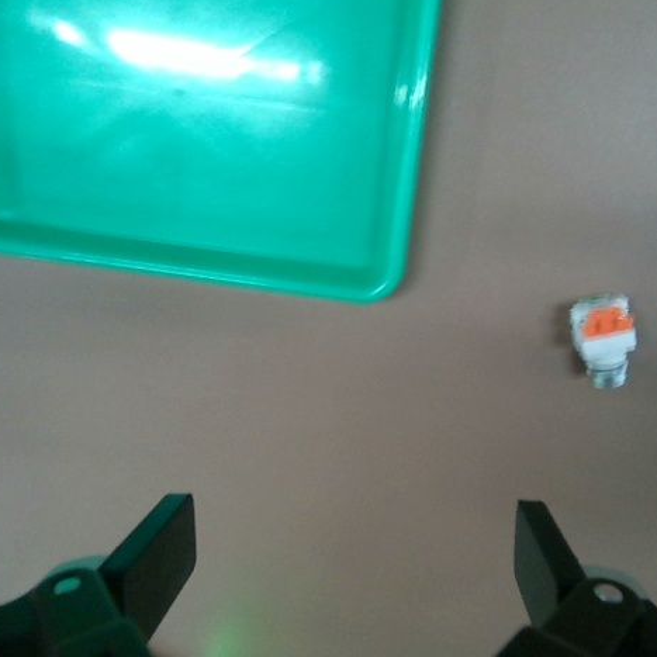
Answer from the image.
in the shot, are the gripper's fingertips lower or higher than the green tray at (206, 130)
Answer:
lower
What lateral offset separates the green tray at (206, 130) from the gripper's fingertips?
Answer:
11.9 cm to the left
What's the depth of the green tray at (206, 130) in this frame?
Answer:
around 38.0 cm
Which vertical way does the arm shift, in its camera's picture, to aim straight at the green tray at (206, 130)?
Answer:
up
